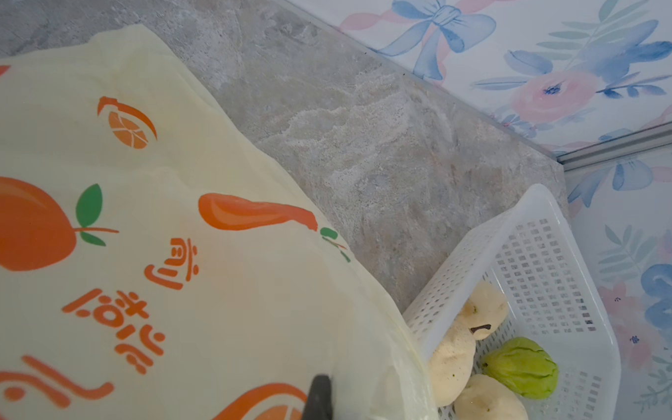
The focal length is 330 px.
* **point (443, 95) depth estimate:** 0.492 m
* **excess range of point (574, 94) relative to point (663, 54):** 0.083 m
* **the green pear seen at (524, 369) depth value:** 0.421 m
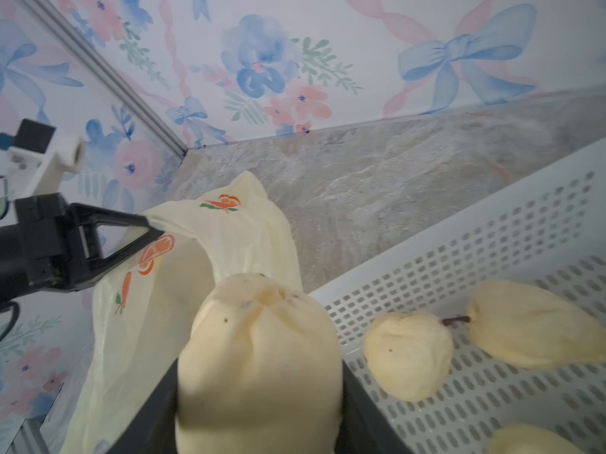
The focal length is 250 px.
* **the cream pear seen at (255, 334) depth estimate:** 0.077 m
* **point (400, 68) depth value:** 0.408 m
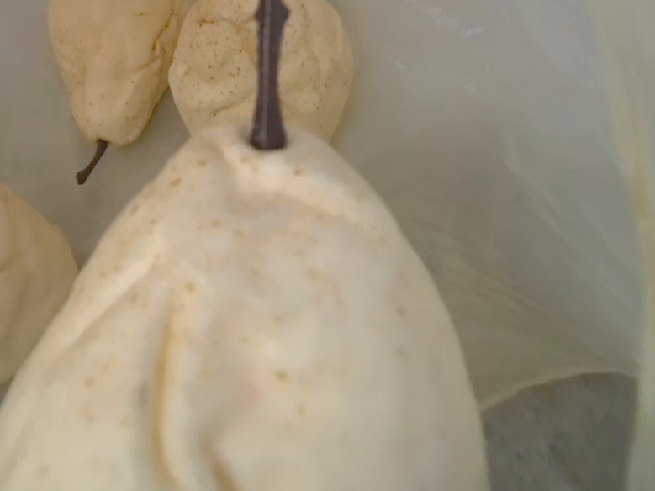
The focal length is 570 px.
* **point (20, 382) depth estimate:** 0.073 m
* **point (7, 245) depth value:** 0.178 m
